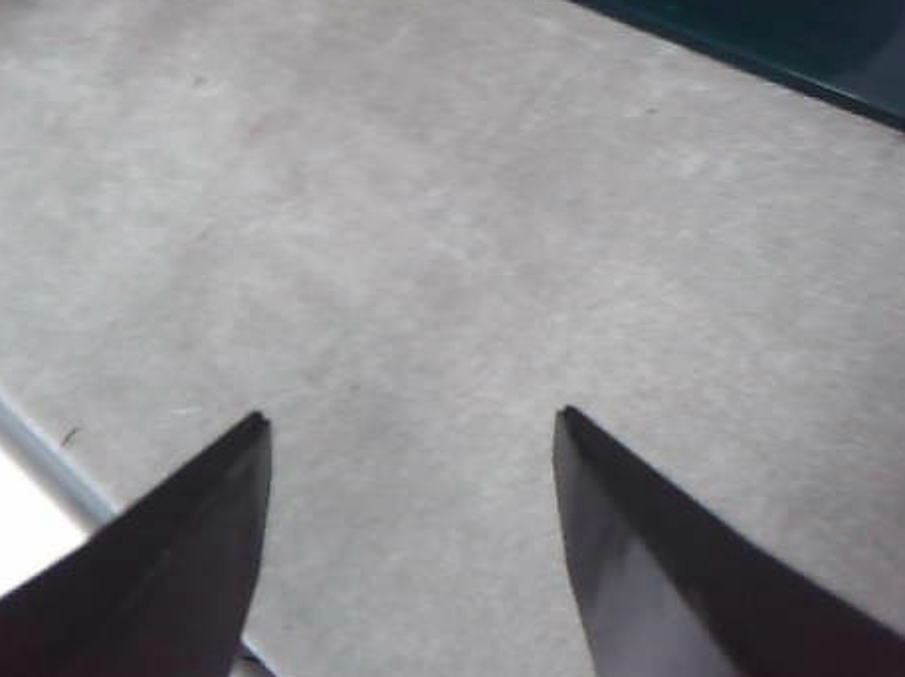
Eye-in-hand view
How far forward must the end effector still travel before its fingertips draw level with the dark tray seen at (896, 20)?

approximately 19.9cm

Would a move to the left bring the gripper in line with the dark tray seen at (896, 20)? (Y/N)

N

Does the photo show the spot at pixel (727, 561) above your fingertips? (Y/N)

N

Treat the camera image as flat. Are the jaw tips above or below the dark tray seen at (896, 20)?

below

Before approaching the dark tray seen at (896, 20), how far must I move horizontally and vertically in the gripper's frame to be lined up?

right 16.2cm, then up 2.8cm

